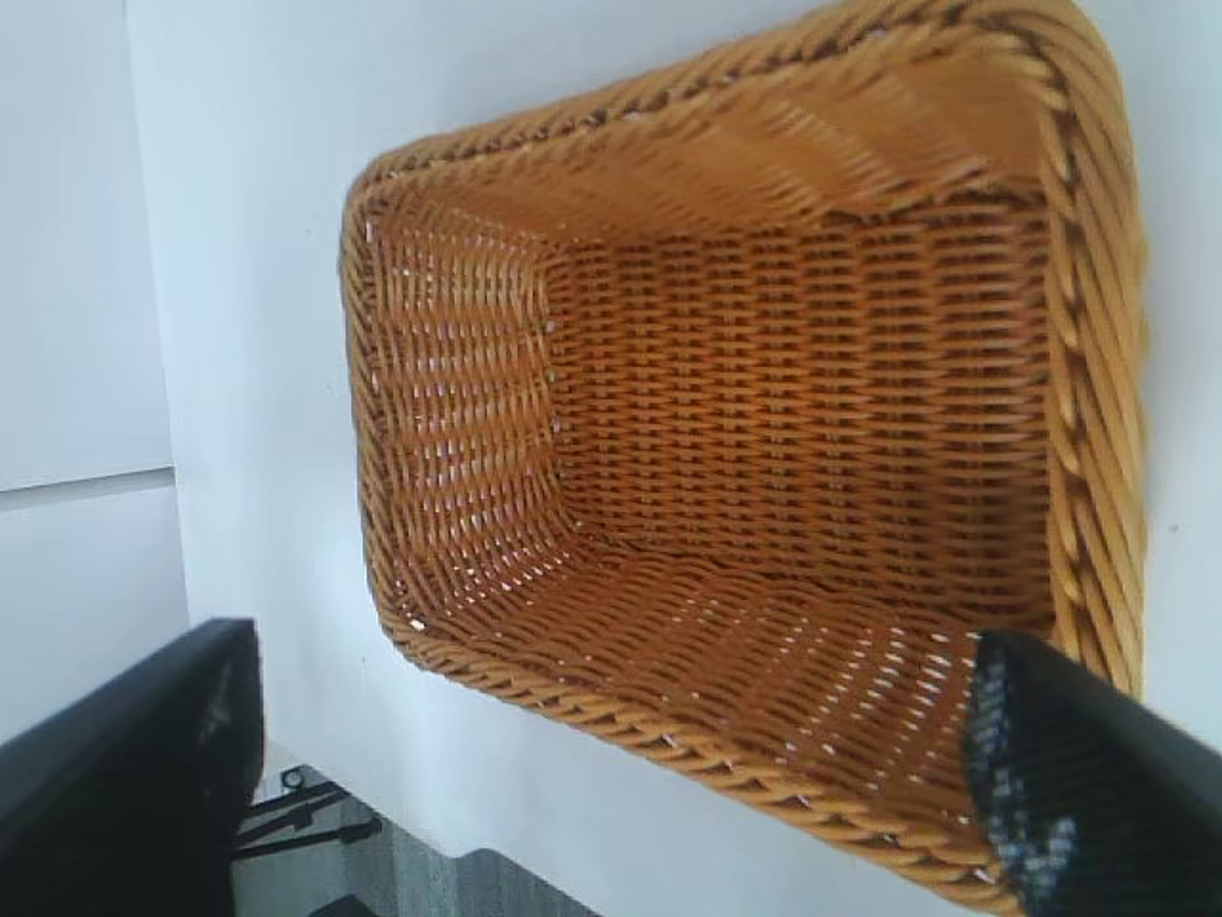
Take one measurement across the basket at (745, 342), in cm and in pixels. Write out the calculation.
Real size ≈ 18.2 cm
Edge pixels: (742, 41), (742, 799)
Size in the image = 799 - 41 = 758 px
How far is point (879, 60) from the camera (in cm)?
19.7
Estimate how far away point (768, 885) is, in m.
0.375
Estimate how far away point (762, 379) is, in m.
0.333
